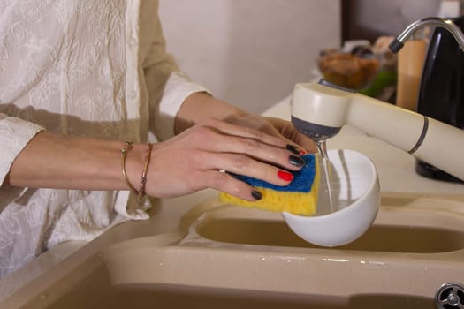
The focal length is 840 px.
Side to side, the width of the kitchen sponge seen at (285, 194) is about 2.4 inches.
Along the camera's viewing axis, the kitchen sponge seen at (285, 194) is 34.6 inches out.
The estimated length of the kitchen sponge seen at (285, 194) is 4.1 inches.
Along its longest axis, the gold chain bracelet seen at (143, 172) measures 2.5 inches.
